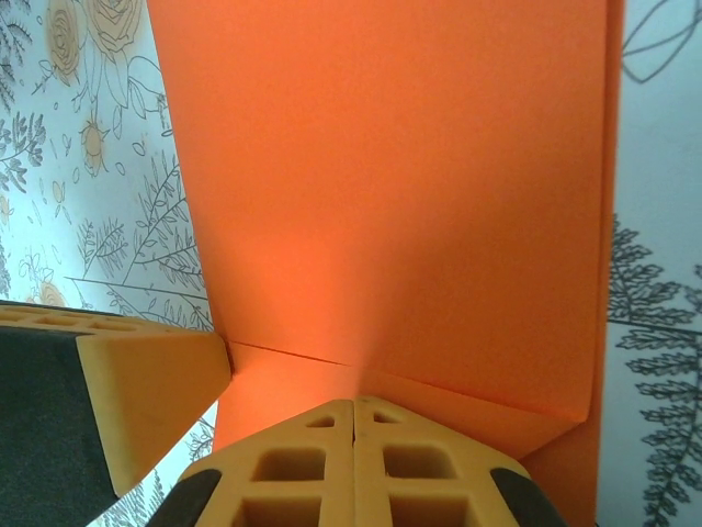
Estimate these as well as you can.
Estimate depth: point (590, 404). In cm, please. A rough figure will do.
6 centimeters
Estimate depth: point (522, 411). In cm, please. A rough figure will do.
7 centimeters
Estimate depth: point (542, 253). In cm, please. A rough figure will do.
6 centimeters
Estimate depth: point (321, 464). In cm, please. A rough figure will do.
7 centimeters
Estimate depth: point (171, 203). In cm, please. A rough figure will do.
13 centimeters
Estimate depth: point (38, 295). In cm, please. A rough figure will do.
24 centimeters
